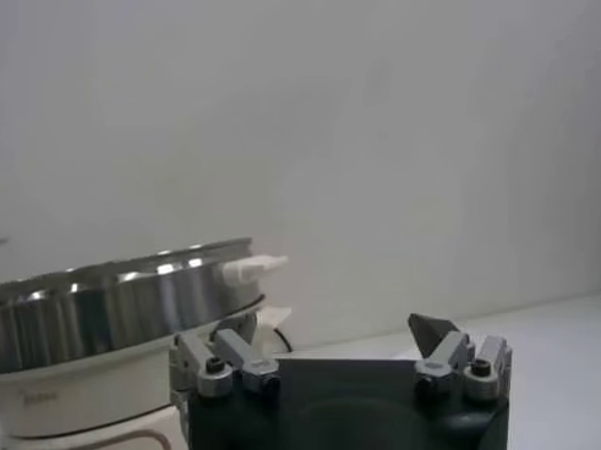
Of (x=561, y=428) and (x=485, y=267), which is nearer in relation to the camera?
(x=561, y=428)

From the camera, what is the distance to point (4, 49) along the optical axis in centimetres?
79.7

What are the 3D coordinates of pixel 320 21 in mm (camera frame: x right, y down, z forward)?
(37, -378, 754)

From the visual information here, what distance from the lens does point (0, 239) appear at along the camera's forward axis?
31.54 inches

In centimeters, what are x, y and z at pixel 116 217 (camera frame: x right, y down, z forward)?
(-35.3, -1.5, 79.2)

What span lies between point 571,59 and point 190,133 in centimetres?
71.0

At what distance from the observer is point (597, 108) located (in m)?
0.71

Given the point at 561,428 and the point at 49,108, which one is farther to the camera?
the point at 49,108

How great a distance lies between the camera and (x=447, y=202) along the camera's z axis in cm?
72.9

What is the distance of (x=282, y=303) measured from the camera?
75.3 cm

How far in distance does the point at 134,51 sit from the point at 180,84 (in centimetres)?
10.8

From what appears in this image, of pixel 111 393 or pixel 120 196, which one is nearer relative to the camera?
pixel 111 393

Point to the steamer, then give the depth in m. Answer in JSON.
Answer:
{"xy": [103, 306], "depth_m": 0.330}

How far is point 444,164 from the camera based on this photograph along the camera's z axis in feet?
2.39

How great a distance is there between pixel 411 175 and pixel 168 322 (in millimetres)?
527

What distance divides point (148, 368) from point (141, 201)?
50.8 centimetres

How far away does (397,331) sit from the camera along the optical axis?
2.410ft

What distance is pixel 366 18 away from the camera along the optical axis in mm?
732
